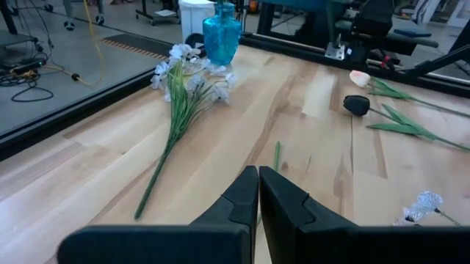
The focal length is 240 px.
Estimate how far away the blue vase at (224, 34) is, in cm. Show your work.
Real size ≈ 8.3 cm
Endpoints: (203, 34), (240, 34)
Size in pixels = 240 - 203 = 37 px
Depth = focal length × real size / size in pixels = 240 × 8.3 / 37 = 53.8 cm
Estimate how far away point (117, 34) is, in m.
3.48
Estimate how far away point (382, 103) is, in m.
0.50
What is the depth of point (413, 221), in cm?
23.5
